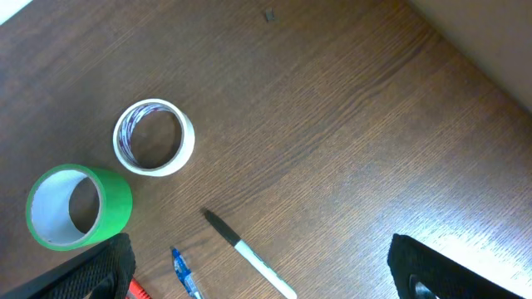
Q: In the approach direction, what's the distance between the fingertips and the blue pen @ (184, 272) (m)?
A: The forward offset of the blue pen @ (184, 272) from the gripper's fingertips along the tool axis is 0.143 metres.
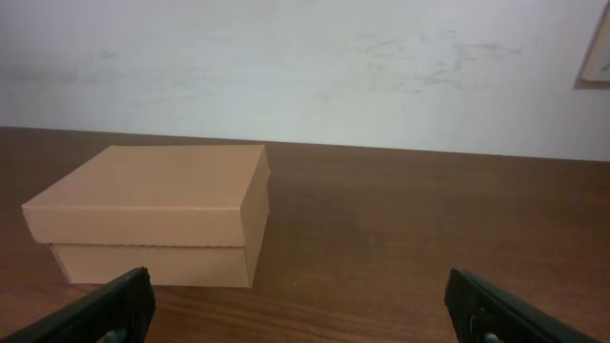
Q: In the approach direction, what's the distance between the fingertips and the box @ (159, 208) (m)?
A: The forward offset of the box @ (159, 208) from the gripper's fingertips along the tool axis is 0.154 metres.
